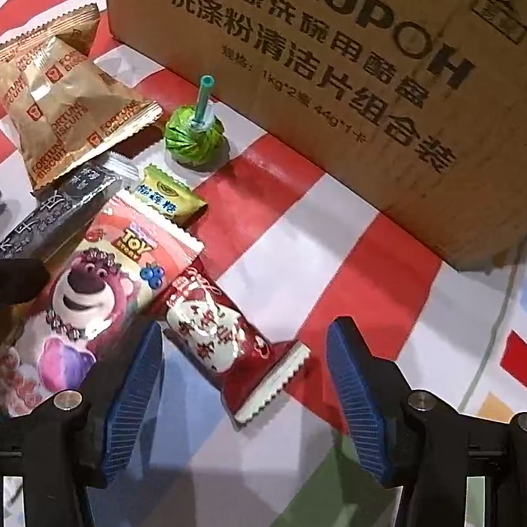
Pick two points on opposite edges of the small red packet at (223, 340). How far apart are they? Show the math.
True span ~ 5.2 cm
Opposite edges: (167, 289), (279, 391)
Apparent span = sqrt((279 - 167)**2 + (391 - 289)**2) = 151 px
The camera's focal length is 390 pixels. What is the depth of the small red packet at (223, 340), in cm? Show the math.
Depth = focal length * true span / apparent span = 390 * 5.2 / 151 = 13.4 cm
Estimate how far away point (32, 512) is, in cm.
4.6
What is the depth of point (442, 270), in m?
0.170
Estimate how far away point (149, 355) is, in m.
0.106
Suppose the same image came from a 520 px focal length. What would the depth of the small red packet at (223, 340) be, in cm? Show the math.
Depth = focal length * true span / apparent span = 520 * 5.2 / 151 = 17.9 cm
